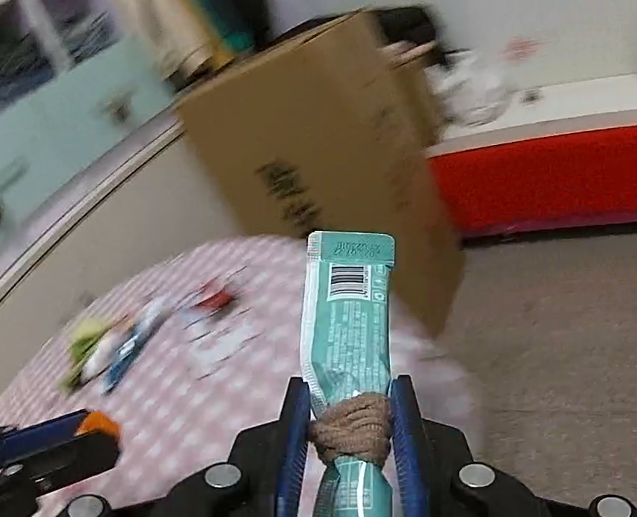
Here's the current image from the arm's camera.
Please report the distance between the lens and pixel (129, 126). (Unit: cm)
109.2 centimeters

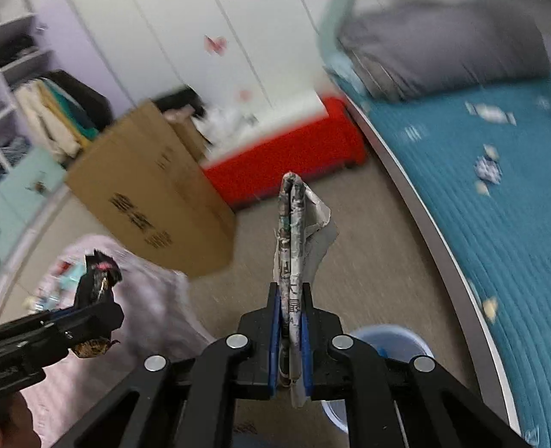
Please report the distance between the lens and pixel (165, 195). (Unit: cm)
100.1 centimeters

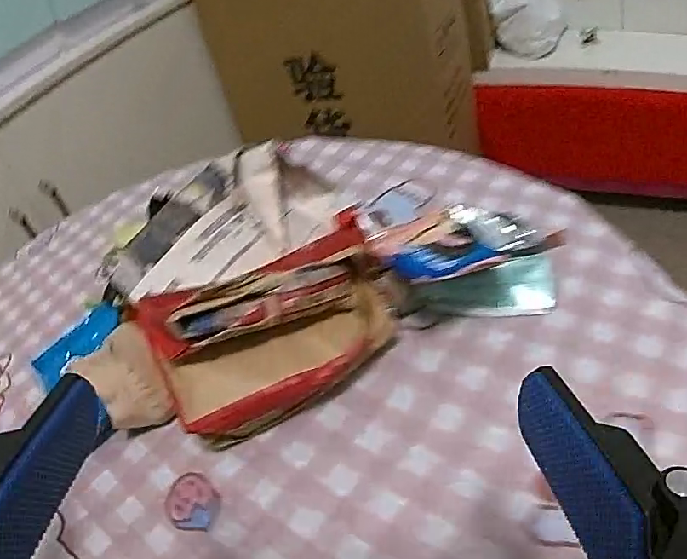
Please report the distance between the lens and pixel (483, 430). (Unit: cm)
21.9 centimeters

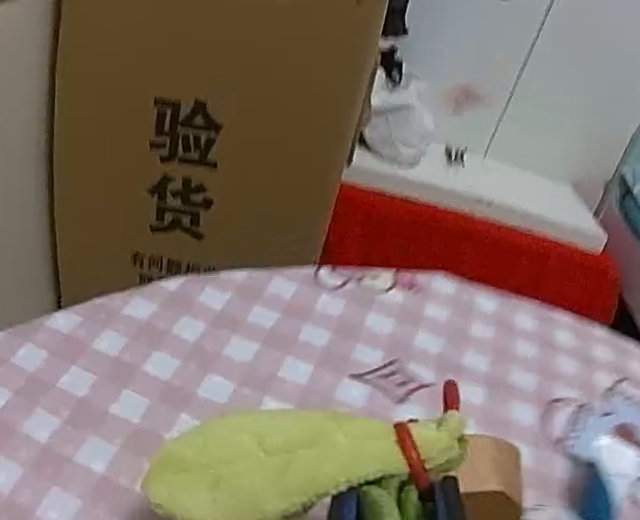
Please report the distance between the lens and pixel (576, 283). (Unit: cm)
126.8 centimeters

